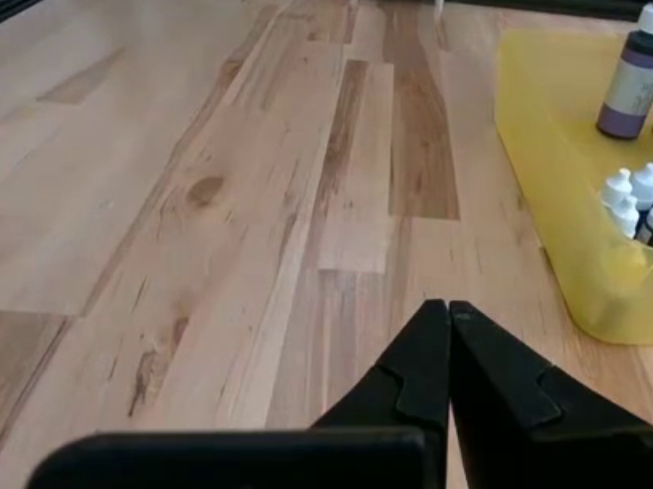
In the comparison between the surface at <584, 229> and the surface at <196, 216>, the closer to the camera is the surface at <584, 229>.
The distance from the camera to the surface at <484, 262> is 11 in.
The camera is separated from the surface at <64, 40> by 19 in.
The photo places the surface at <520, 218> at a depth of 12 in.
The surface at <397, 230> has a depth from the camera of 12 in.
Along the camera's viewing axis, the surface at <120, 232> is 12 in out.
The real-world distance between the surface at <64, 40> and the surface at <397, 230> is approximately 15 in.
